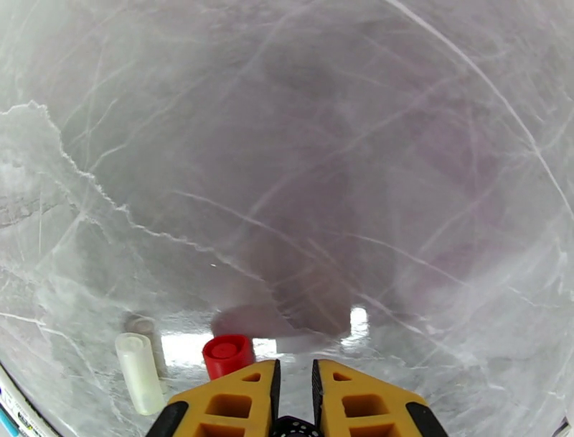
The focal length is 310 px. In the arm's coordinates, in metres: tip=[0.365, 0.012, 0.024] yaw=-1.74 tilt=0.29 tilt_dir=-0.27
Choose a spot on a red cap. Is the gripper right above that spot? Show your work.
Red cap: at (228, 354)
Where the gripper would land: (301, 371)
Error right in the picture ≈ -0.025 m
Error up in the picture ≈ 0.003 m
Picture right, in the arm's axes = (cos(yaw), sin(yaw)) = (cos(-1.74), sin(-1.74)) = (-0.168, -0.986)
Picture up, in the arm's axes = (-sin(yaw), cos(yaw)) = (0.986, -0.168)
Move = error right × picture right + error up × picture up = -0.025 × (-0.168, -0.986) + 0.003 × (0.986, -0.168) = (0.007, 0.024) m
Target = tip + move = (0.365, 0.012) + (0.007, 0.024) = (0.372, 0.036) m
Length of the move = √(0.007² + 0.024²) = 0.025 m
Lined up (within 0.02 m)? 0.025 ≥ 0.02, so no
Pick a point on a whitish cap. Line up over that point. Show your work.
Whitish cap: at (140, 372)
Where the gripper would land: (301, 371)
Error right in the picture ≈ -0.062 m
Error up in the picture ≈ -0.011 m
Picture right, in the arm's axes = (cos(yaw), sin(yaw)) = (cos(-1.74), sin(-1.74)) = (-0.168, -0.986)
Picture up, in the arm's axes = (-sin(yaw), cos(yaw)) = (0.986, -0.168)
Move = error right × picture right + error up × picture up = -0.062 × (-0.168, -0.986) + (-0.011) × (0.986, -0.168) = (0.000, 0.063) m
Target = tip + move = (0.365, 0.012) + (0.000, 0.063) = (0.365, 0.075) m
Length of the move = √(0.000² + 0.063²) = 0.063 m
Already lined up (within 0.02 m)? 0.063 ≥ 0.02, so no
